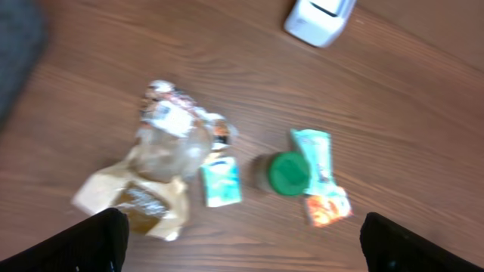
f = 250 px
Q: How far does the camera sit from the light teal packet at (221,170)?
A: 38.9 cm
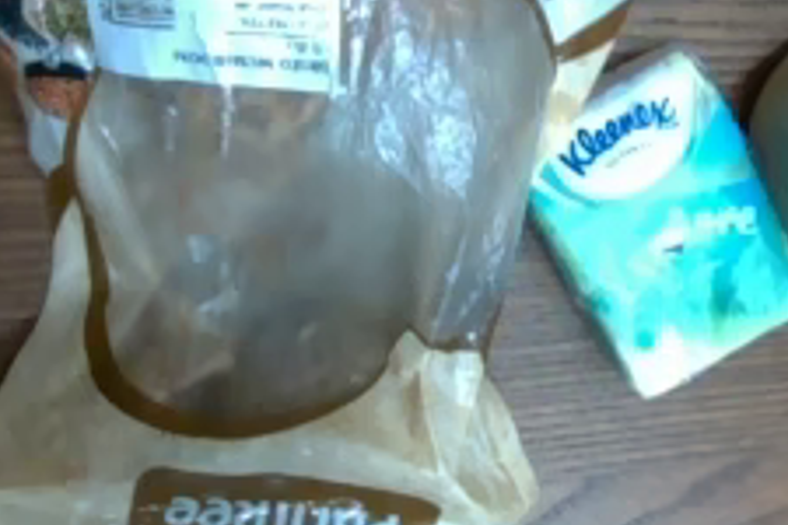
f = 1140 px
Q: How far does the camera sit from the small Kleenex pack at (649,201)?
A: 27.5 cm
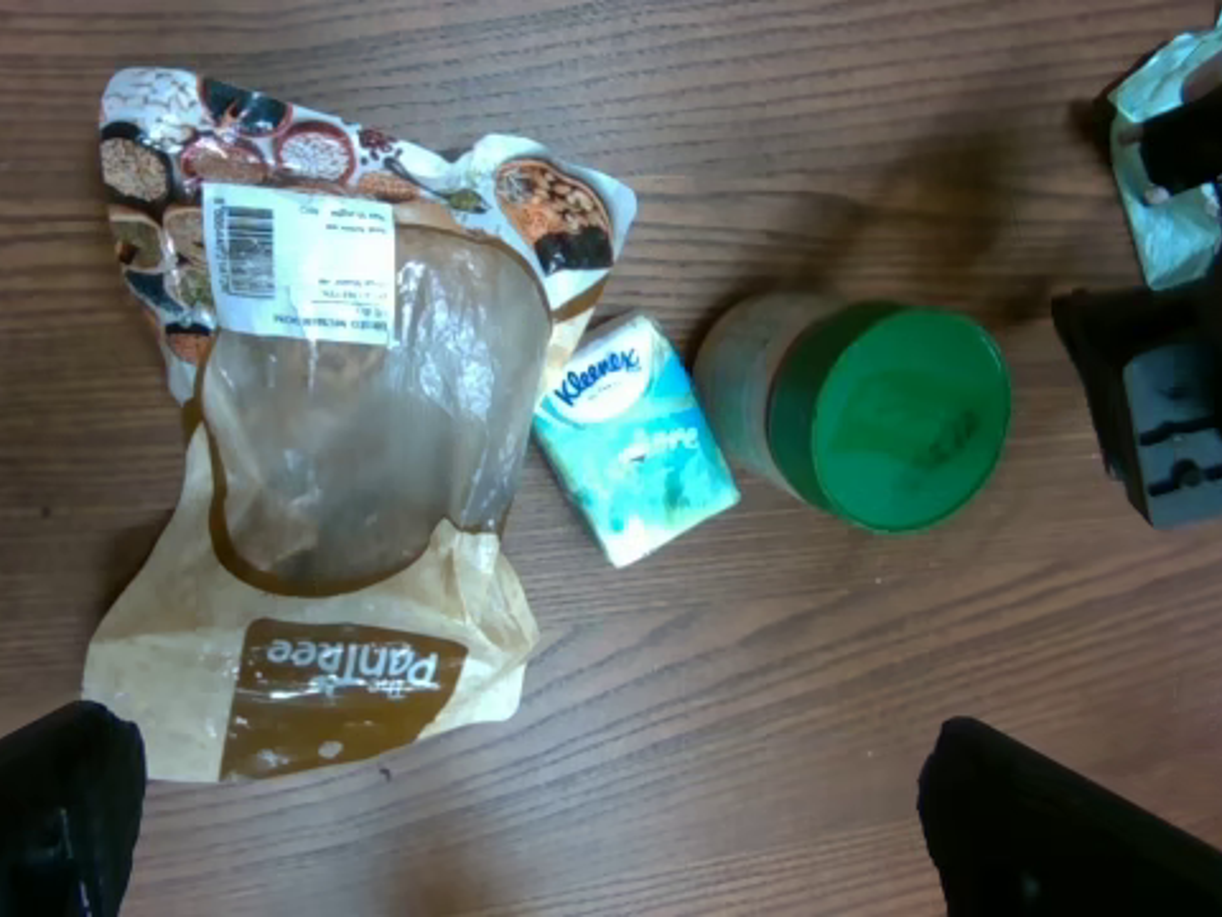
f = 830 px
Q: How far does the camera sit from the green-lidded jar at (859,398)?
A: 23.0 cm
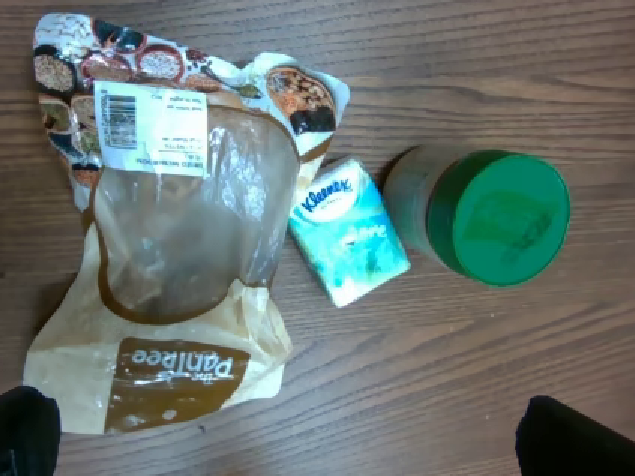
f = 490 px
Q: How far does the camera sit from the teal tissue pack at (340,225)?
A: 27.5 cm
